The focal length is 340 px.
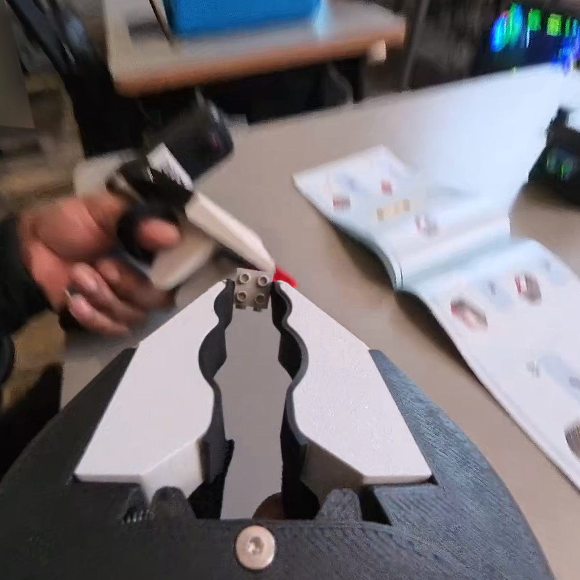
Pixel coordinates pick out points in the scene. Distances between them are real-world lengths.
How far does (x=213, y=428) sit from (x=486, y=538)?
0.171ft

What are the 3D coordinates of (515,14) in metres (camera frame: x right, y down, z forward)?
(1.213, -1.485, 2.127)

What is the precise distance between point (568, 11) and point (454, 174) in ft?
7.454

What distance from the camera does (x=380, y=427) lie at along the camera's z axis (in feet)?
0.244

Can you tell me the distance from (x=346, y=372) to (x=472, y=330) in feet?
0.699

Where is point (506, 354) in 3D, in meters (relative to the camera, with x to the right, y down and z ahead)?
(0.155, 0.049, 0.259)

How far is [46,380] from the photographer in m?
0.329

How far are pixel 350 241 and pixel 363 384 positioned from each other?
0.273m

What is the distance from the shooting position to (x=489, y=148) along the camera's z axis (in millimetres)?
461

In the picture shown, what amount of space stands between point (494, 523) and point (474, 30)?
3.318 metres

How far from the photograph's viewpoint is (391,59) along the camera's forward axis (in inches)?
113.47

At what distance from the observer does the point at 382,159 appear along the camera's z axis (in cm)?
44.3

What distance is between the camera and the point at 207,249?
199 mm

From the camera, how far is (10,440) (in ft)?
0.817

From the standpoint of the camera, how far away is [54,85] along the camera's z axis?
9.397ft

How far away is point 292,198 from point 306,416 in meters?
0.345

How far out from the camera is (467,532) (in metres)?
0.057

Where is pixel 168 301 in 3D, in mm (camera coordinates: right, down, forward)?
(-90, 10, 238)
